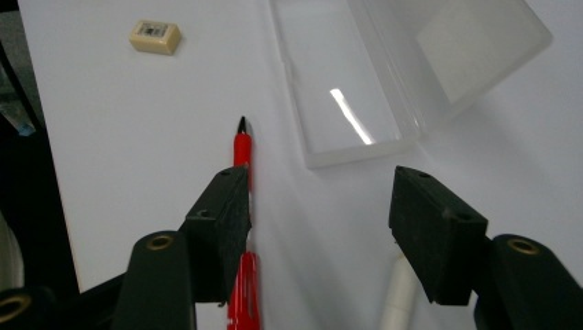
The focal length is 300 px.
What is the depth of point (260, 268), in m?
0.164
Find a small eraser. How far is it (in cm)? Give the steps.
Pixel: (154, 37)
Edge pixels: (153, 53), (157, 23)
Apparent span = sqrt((157 - 153)^2 + (53 - 23)^2) = 30 px
Physical span: about 2.4 cm
Depth = focal length * physical span / apparent span = 300 * 2.4 / 30 = 24.0 cm
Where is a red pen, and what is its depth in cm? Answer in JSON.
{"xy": [244, 308], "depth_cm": 14.8}
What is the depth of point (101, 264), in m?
0.167
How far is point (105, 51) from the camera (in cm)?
24.4
